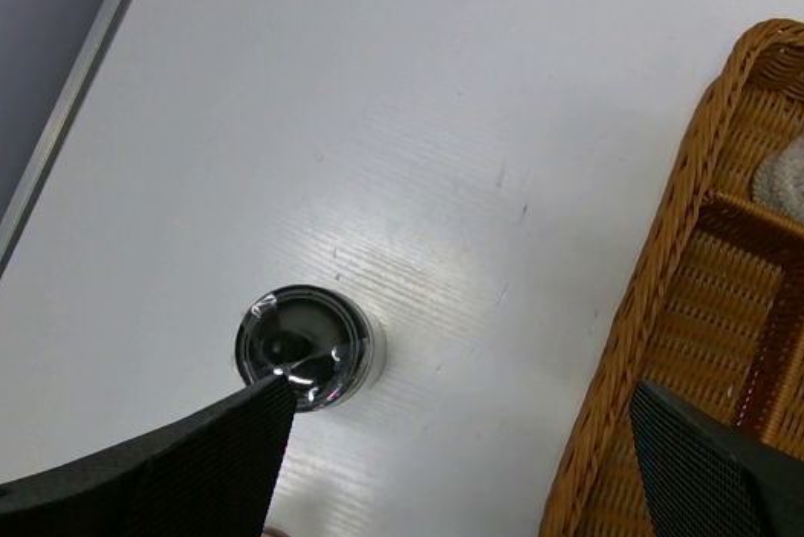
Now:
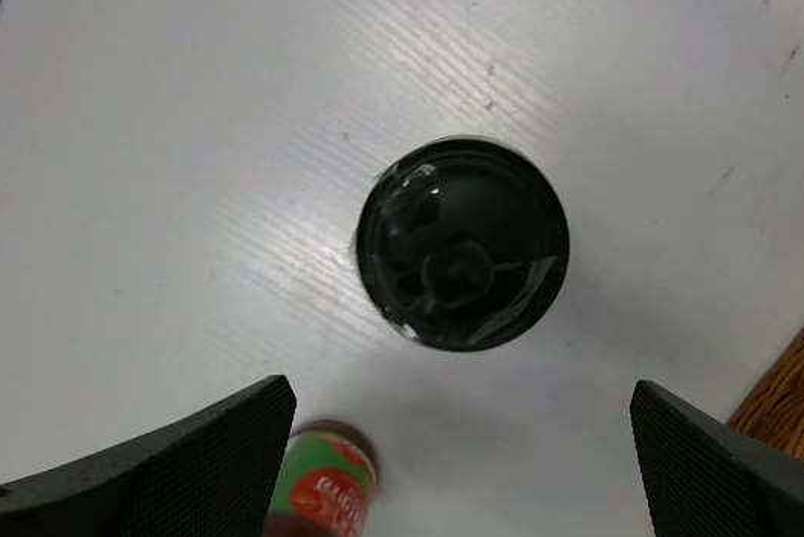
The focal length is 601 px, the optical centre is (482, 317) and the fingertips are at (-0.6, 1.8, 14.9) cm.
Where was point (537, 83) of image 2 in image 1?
[365, 256]
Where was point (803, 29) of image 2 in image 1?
[526, 194]
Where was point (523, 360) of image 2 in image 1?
[393, 447]
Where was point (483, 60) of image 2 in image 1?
[328, 249]
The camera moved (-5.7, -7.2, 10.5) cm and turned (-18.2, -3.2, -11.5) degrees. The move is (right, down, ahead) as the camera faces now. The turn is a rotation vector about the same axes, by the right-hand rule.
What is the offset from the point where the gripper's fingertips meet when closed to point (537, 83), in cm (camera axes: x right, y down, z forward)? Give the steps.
In image 1: (365, 256)
Lens distortion: small
With the camera's turn undone = (365, 256) rotated by (18.2, 3.2, 11.5) degrees = (426, 31)
Disparity in x = 426 - 537 = -111 px
Pixels from centre = 426 - 482 = -56 px
Depth = (focal length * move right - pixels from centre * move ahead) / disparity = (601 * (-5.7) - (-56) * 10.5) / (-111) = (-3425.7 - (-588)) / (-111) = -2837.7 / (-111) = 25.6 cm
Right of the camera = (x - centre x) * depth / focal length = (537 - 482) * 25.6 / 601 = 2.3 cm
Down from the camera = (y - centre y) * depth / focal length = (83 - 317) * 25.6 / 601 = -10.0 cm
Offset = (right, down, depth) - fingertips = (2.3, -10.0, 25.6) - (-0.6, 1.8, 14.9) = (2.9, -11.8, 10.7) cm
Would the fingertips close on that exact spot? no
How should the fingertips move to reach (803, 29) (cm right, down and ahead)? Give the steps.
In image 1: (526, 194)
Lens distortion: small
With the camera's turn undone = (526, 194) rotated by (18.2, 3.2, 11.5) degrees = (615, -10)
Disparity in x = 615 - 803 = -188 px
Pixels from centre = 615 - 482 = 133 px
Depth = (focal length * move right - pixels from centre * move ahead) / disparity = (601 * (-5.7) - 133 * 10.5) / (-188) = (-3425.7 - 1396.5) / (-188) = -4822.2 / (-188) = 25.6 cm
Right of the camera ≈ 13.8 cm
Down from the camera ≈ -12.5 cm
Offset = (right, down, depth) - fingertips = (13.8, -12.5, 25.6) - (-0.6, 1.8, 14.9) = (14.4, -14.3, 10.7) cm
Would the fingertips close on that exact spot? no
